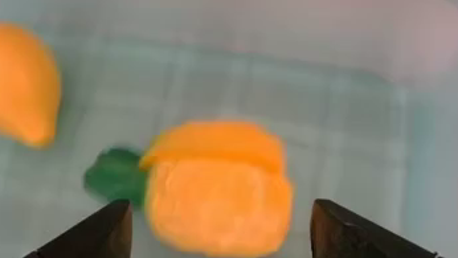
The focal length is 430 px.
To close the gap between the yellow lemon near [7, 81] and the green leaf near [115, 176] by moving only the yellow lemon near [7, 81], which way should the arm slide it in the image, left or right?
Right
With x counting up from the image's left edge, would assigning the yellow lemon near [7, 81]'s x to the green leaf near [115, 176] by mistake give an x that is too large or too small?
Too small
